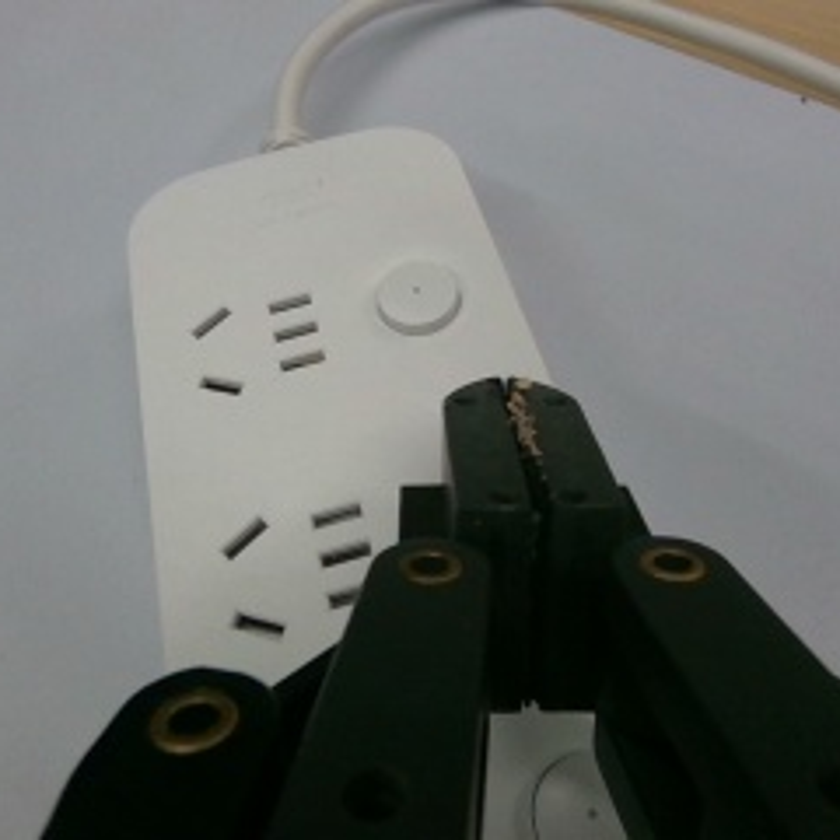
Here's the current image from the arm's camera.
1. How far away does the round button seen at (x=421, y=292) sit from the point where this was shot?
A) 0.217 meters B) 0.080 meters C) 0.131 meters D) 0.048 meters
C) 0.131 meters
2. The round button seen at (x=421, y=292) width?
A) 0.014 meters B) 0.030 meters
A) 0.014 meters
